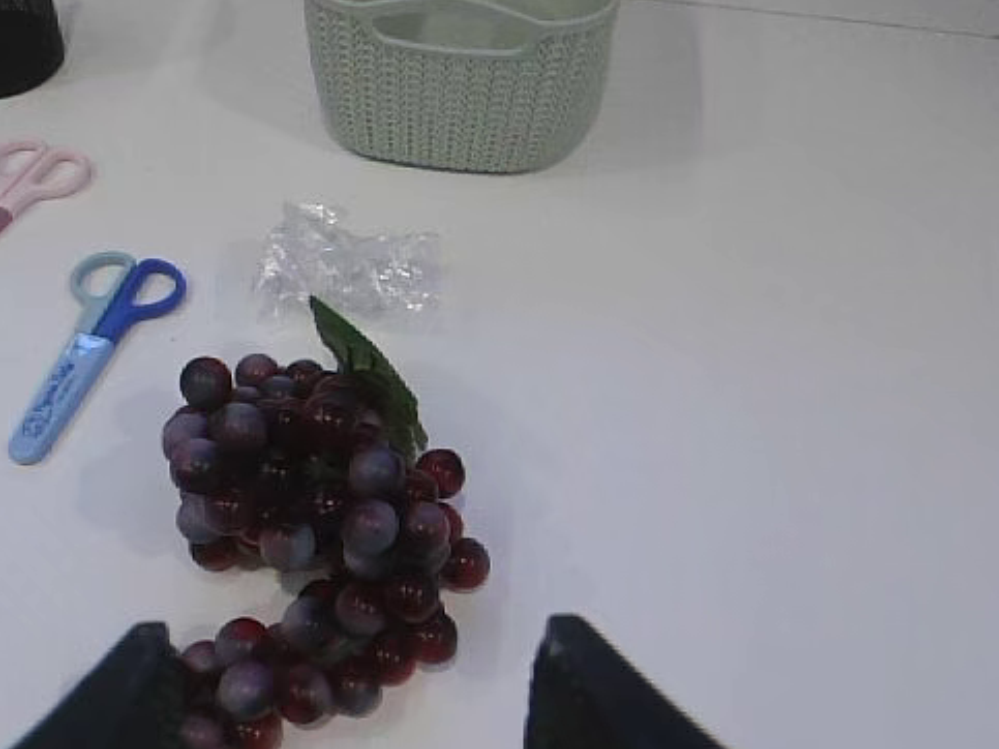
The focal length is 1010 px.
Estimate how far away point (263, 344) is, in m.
0.455
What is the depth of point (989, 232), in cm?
50.4
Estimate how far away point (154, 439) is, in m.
0.421
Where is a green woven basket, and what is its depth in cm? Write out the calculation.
Pixel: (462, 58)
Edge pixels: (315, 75), (607, 75)
Size in the image = 607 − 315 = 292 px
Actual size ≈ 14.2 cm
Distance from the camera = focal length × actual size ÷ size in the image = 1010 × 14.2 ÷ 292 = 49.1 cm
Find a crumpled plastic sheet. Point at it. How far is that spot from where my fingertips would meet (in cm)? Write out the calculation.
Where the fingertips would meet: at (350, 646), depth ≈ 12.1 cm
Crumpled plastic sheet: at (350, 261), depth ≈ 48.9 cm
Ahead = object depth − fingertip depth = 48.9 − 12.1 = 36.8 cm
Right of the fingertips ≈ -0.3 cm
Down from the fingertips ≈ -10.8 cm
Distance = √(ahead² + right² + down²) = √(36.8² + (-0.3)² + (-10.8)²) = 38.4 cm
